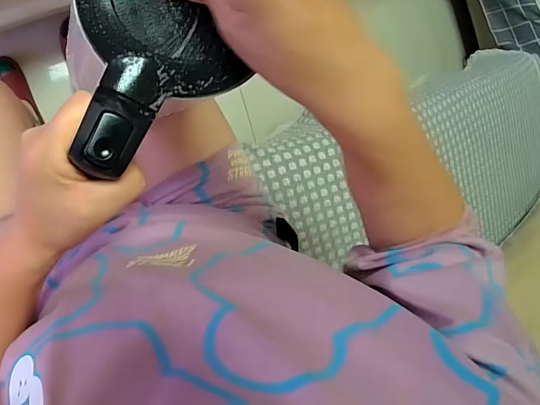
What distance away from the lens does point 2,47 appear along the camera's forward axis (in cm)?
65.9

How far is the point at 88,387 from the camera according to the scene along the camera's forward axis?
191 mm

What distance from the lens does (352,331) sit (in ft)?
0.800

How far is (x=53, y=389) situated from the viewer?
18.4 cm

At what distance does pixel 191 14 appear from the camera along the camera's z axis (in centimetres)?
21.0

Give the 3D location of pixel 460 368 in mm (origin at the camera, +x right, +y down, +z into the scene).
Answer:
(118, 98, 204)

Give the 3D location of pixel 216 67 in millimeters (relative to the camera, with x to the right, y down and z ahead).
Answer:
(-30, -78, 224)

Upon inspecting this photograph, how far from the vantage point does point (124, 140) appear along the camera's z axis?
208 mm

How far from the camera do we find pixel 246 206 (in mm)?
514

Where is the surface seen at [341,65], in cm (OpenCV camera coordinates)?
(3.9, -6.7, 19.4)

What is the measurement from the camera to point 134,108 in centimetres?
20.5

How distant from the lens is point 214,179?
0.487 metres

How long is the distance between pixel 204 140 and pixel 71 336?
0.297 m
